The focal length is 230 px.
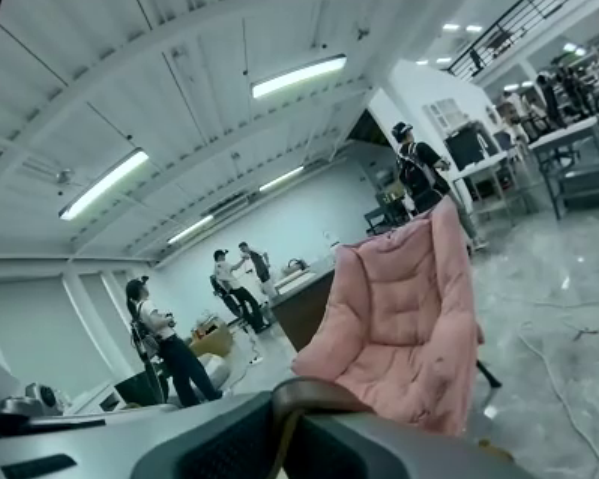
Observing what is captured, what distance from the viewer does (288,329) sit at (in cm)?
123.7

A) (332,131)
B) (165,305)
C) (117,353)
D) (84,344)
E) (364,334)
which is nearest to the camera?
(364,334)

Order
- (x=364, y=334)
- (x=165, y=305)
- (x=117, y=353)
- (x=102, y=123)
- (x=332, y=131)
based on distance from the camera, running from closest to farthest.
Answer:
1. (x=364, y=334)
2. (x=102, y=123)
3. (x=117, y=353)
4. (x=165, y=305)
5. (x=332, y=131)

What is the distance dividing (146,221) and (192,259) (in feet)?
3.920

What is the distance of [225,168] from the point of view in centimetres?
403.6

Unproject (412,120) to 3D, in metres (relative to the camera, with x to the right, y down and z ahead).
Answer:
(1.687, -1.825, 3.209)

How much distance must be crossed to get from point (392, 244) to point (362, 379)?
583 mm

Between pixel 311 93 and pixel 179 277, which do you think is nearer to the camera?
pixel 311 93

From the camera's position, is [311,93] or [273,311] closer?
[273,311]

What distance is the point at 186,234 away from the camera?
4415 mm

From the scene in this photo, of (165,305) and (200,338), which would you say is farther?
(165,305)

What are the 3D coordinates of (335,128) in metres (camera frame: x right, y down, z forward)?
(0.799, -2.441, 4.901)

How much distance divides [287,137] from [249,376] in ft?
13.214

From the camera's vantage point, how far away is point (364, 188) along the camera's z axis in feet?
16.506

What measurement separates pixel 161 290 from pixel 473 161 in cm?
581.8

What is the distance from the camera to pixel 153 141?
2307mm

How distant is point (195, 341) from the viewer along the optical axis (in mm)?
3292

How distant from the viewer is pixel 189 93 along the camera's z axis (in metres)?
2.041

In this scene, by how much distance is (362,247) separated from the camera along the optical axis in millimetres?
1129

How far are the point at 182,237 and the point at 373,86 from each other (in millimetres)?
4512

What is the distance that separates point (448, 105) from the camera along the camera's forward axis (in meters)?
3.606

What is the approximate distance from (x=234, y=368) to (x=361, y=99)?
4.923 m

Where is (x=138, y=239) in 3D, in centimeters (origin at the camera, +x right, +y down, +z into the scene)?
(-333.1, -12.2, 411.1)
